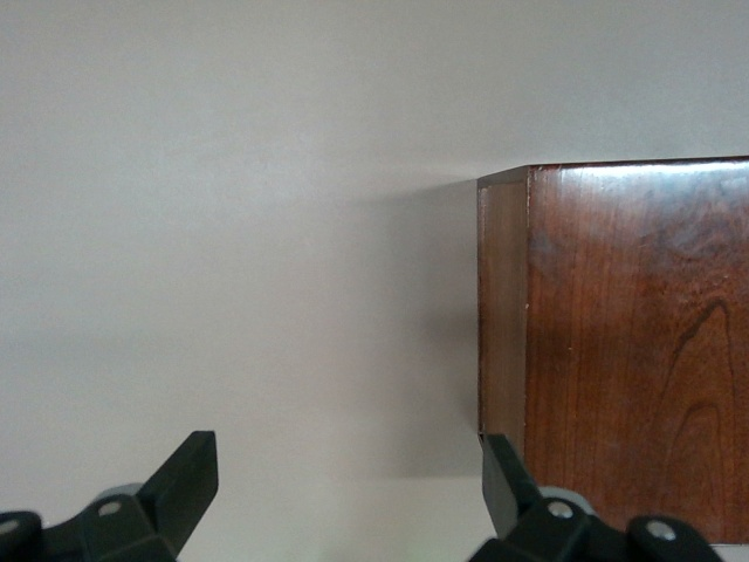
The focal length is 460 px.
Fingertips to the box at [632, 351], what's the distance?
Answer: 309mm
